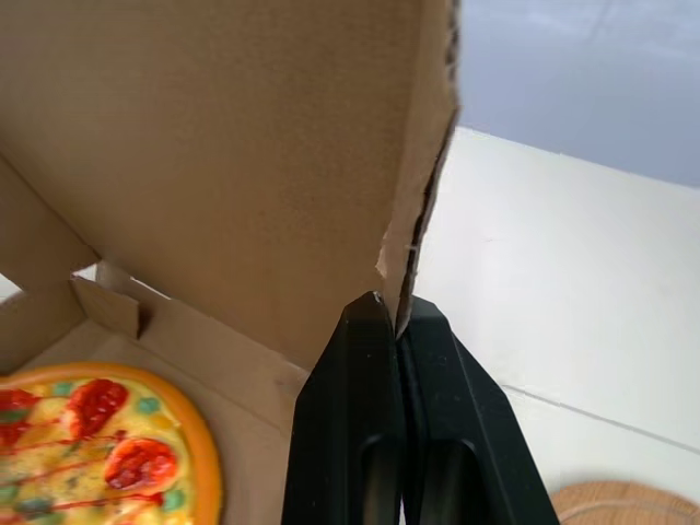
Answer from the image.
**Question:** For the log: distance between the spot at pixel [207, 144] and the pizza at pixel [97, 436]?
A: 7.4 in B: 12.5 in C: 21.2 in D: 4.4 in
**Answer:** A

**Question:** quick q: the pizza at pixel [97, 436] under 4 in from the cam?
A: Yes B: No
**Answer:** B

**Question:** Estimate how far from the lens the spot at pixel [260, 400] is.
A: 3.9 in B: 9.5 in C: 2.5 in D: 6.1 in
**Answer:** B

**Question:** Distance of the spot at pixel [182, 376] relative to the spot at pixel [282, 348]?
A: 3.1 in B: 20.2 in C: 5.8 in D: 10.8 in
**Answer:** A

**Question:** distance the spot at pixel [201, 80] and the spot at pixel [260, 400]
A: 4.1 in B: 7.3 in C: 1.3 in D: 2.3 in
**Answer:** B

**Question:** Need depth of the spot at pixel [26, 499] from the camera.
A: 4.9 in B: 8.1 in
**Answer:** B

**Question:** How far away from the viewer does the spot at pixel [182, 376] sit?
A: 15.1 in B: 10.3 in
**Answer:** B

